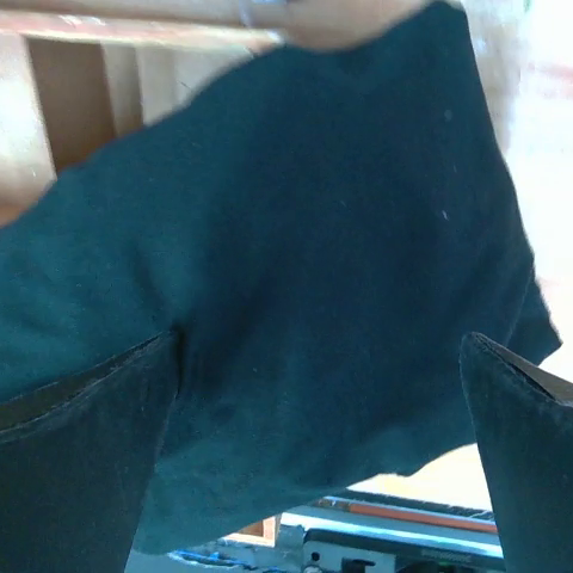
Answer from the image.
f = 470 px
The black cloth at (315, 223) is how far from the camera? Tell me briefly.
Roughly 14.6 cm.

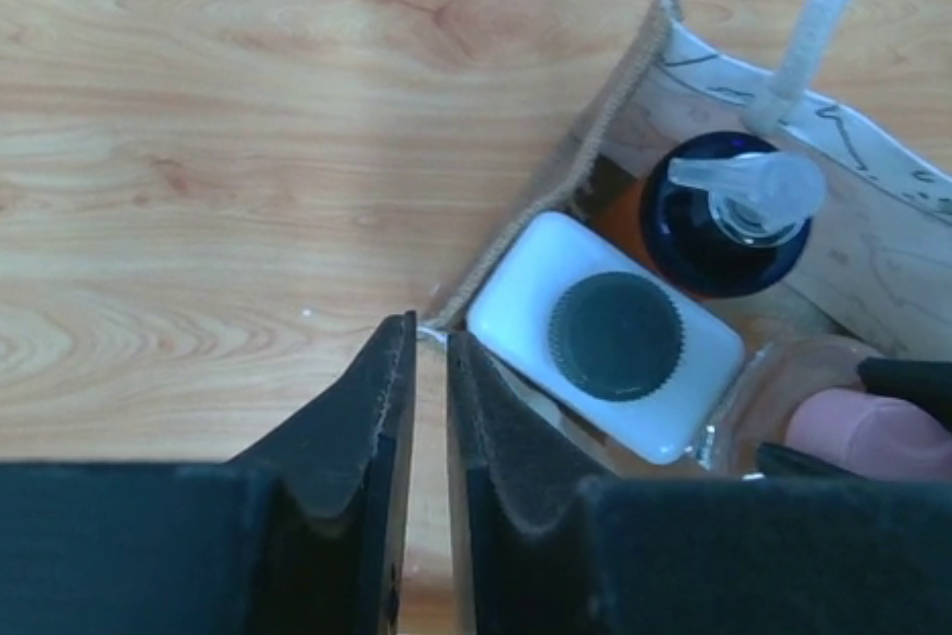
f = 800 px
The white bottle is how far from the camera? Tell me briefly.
Roughly 21.3 cm.

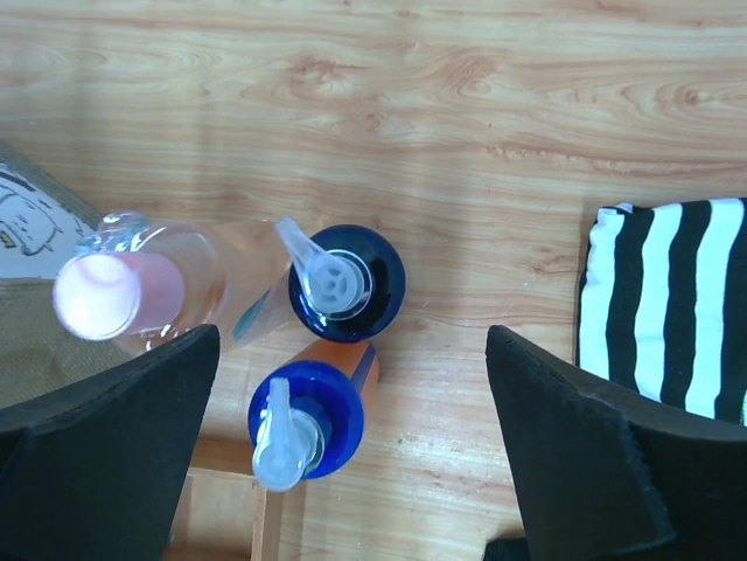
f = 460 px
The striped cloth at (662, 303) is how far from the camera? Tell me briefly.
Roughly 30.8 cm.

